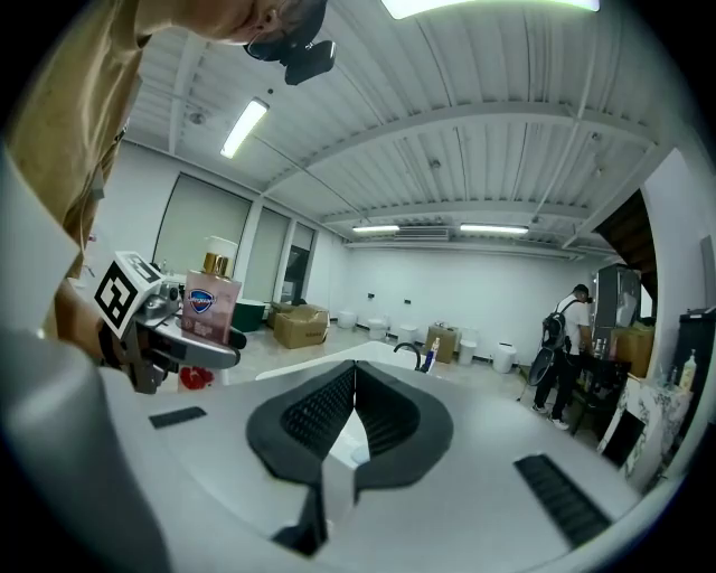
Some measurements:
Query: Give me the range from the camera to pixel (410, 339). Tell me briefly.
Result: About 354 centimetres from the camera.
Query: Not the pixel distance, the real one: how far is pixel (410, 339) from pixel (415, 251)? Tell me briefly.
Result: Around 227 centimetres.
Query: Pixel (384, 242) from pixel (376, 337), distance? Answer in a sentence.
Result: They're about 246 centimetres apart.
